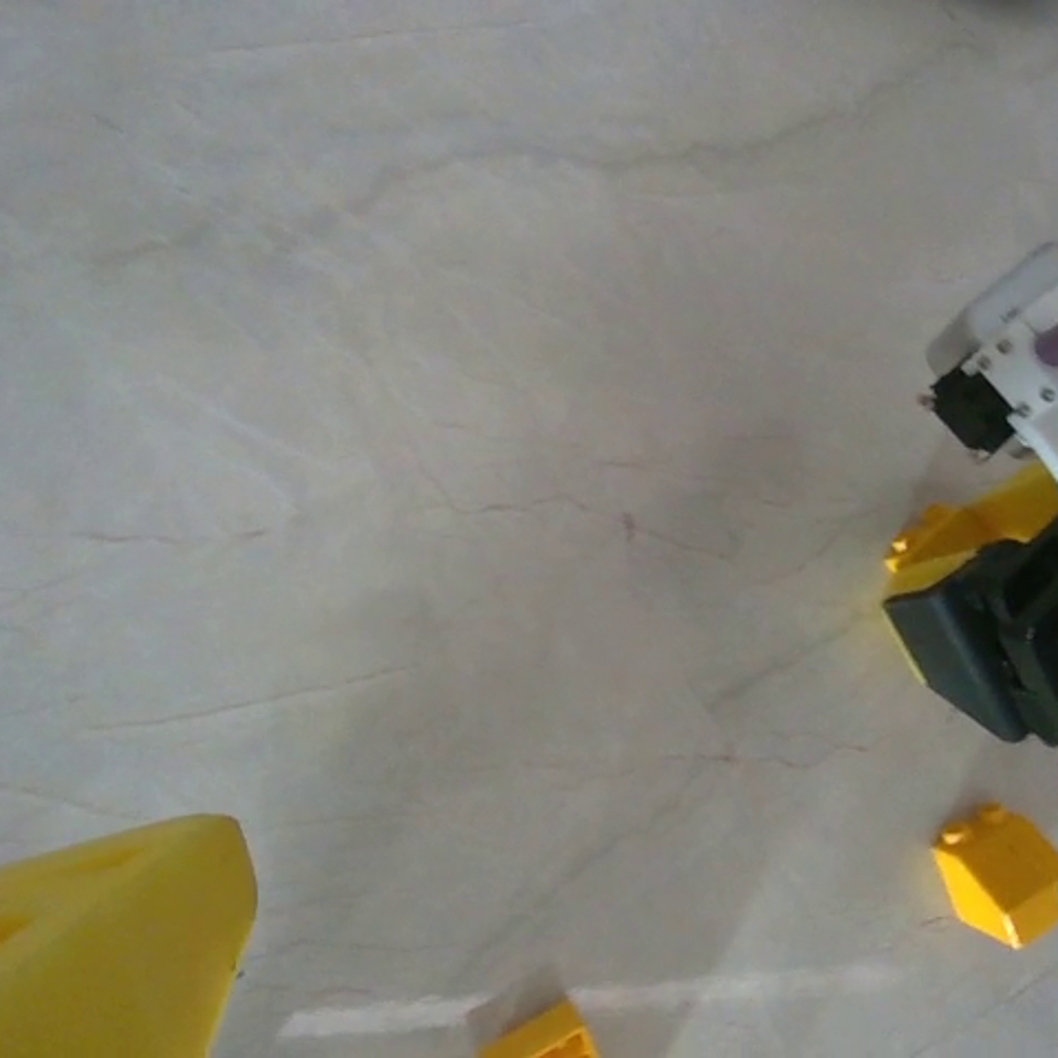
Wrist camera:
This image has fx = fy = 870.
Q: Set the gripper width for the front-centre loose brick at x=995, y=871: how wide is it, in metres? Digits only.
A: 0.039
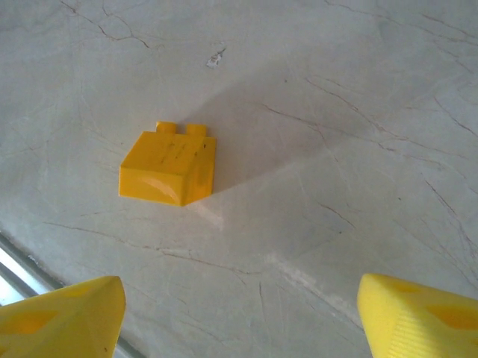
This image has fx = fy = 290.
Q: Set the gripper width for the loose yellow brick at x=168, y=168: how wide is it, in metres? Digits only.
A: 0.041
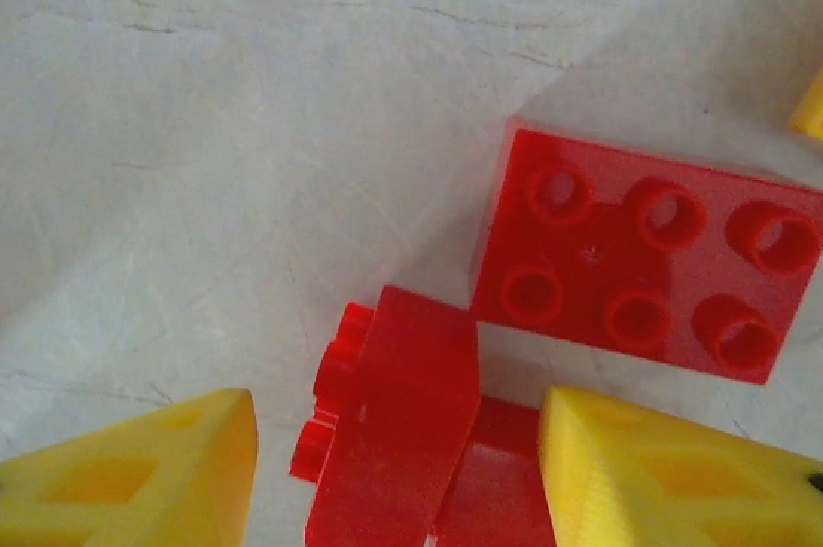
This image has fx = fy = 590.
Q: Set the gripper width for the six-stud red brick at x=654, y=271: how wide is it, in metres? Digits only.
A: 0.030
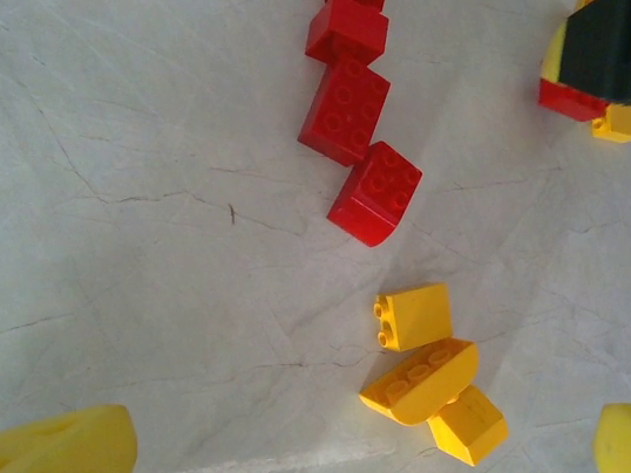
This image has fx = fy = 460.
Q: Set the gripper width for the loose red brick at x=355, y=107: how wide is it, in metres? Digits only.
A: 0.034
